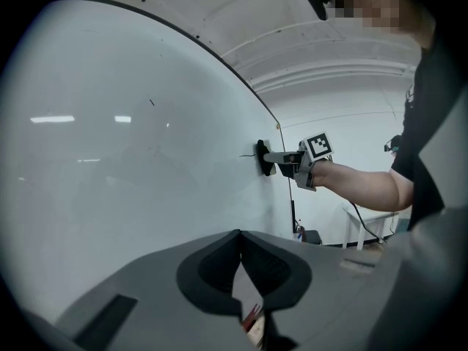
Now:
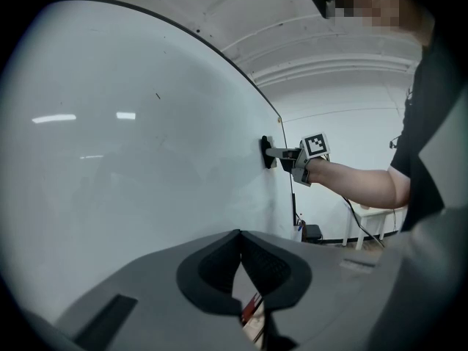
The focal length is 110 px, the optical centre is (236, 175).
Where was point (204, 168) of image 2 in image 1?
[200, 173]
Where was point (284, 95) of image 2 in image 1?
[282, 102]
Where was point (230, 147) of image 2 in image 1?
[227, 153]
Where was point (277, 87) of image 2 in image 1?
[275, 93]
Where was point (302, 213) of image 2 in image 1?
[301, 219]
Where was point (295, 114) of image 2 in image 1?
[293, 120]
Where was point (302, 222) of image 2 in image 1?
[301, 228]
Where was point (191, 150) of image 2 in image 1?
[186, 155]
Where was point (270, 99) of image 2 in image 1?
[268, 105]
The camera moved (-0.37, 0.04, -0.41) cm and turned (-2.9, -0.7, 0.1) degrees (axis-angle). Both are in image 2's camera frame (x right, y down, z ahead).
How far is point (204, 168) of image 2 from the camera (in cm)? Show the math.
In image 1: (200, 173)
Lens distortion: small
Corrected for the turn = (200, 173) rotated by (2.9, 0.7, -0.1) degrees = (201, 168)
Shift in x = 201 - 204 = -3 px, too small to triangulate
Estimated depth ≈ 18.1 cm
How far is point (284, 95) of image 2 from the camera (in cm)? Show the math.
In image 1: (282, 102)
Lens distortion: too large to triangulate
Estimated depth ≈ 174.1 cm
